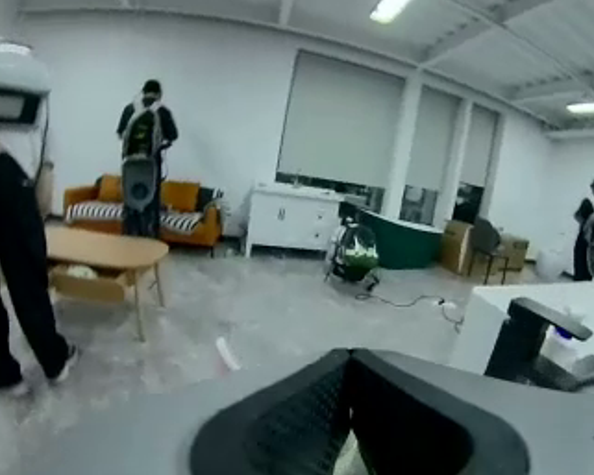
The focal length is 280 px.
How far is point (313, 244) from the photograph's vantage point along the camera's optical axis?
3.14m

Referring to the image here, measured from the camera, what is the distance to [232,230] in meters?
3.41

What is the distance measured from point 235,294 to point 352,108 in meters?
2.72

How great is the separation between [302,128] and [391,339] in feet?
8.80

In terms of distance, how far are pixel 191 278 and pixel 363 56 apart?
3.31 m

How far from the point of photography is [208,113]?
3130mm

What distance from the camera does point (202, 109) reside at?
310.8 cm

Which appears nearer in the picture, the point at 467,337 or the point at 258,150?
the point at 467,337

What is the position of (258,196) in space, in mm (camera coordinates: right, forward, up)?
(-412, 2929, 424)

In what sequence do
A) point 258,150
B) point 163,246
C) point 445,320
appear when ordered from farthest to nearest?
point 258,150 → point 445,320 → point 163,246

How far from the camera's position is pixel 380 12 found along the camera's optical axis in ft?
6.21

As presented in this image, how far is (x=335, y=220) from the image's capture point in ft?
10.23

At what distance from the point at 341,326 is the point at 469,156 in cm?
345.8

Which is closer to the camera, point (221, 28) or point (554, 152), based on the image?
point (221, 28)

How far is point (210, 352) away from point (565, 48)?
4116mm

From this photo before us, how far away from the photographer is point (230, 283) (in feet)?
7.76

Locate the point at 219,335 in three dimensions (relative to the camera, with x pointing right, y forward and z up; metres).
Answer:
(-0.472, 1.651, -0.587)

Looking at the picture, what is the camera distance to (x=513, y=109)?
336.3 centimetres

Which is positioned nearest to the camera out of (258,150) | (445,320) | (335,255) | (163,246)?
(163,246)

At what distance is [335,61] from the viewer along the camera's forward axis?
3.18m

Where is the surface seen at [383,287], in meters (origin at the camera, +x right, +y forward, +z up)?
(0.853, 2.670, -0.509)

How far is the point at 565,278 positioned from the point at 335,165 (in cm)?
409.2
